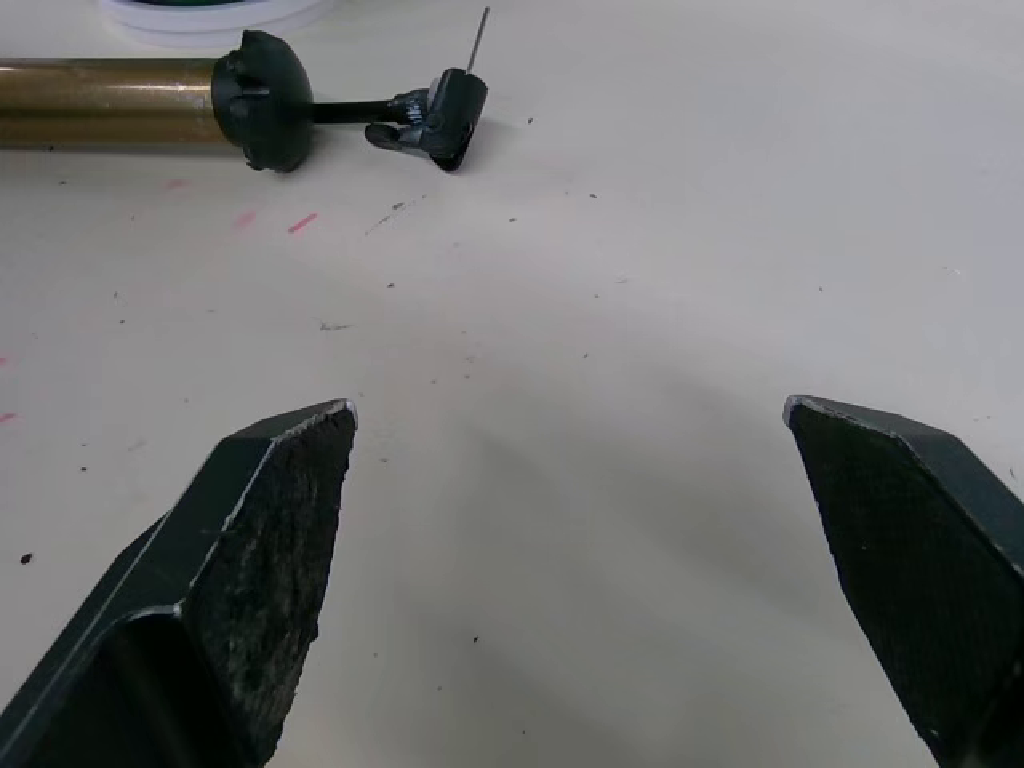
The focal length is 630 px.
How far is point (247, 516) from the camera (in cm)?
6.5
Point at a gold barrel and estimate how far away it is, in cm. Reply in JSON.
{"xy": [55, 100], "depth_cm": 21.2}
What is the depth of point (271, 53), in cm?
20.1
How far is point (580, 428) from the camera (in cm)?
14.5
